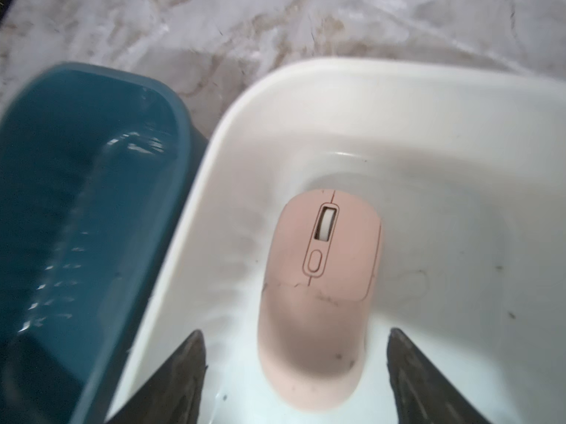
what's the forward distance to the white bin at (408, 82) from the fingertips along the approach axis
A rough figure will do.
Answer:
About 48mm.
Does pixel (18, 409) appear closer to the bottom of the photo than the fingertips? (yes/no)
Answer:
Yes.
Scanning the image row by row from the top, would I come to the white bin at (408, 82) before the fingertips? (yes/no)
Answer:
Yes.
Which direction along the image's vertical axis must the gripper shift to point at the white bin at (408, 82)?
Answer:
Up.
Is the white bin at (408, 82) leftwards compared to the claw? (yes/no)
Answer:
No.
